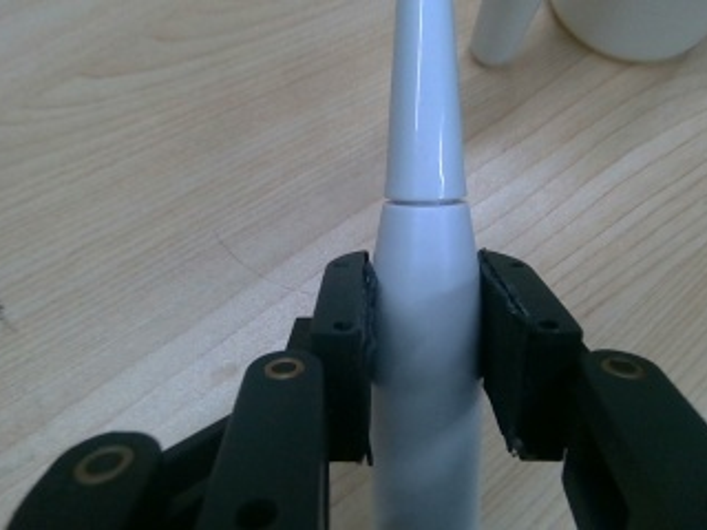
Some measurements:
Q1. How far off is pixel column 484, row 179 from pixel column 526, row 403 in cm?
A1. 11.4 centimeters

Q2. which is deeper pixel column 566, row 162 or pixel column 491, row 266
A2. pixel column 566, row 162

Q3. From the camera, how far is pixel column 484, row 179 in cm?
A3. 17.5 centimeters

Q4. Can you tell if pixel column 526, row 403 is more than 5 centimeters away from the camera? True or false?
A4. true

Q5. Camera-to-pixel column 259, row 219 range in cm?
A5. 17.1 centimeters

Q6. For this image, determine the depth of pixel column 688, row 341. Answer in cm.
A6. 16.2 centimeters

